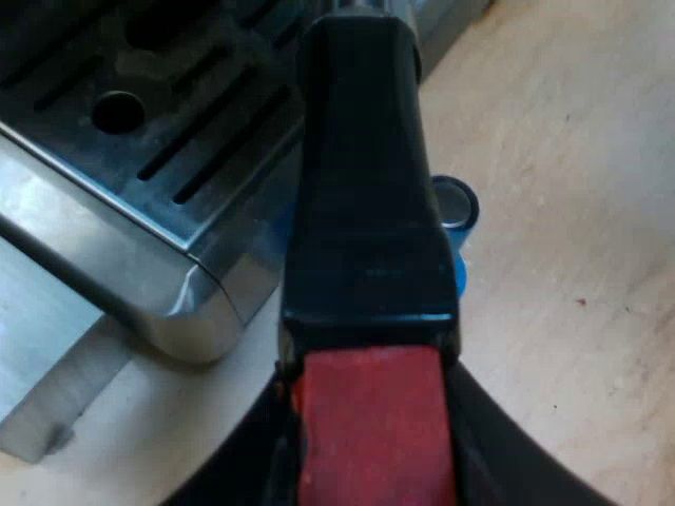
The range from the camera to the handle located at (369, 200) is 10.3 cm.
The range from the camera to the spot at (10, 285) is 21.1 cm.
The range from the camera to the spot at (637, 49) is 36.7 cm.
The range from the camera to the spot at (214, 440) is 24.8 cm.
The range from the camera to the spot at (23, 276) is 21.3 cm.
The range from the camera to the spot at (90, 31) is 25.2 cm.
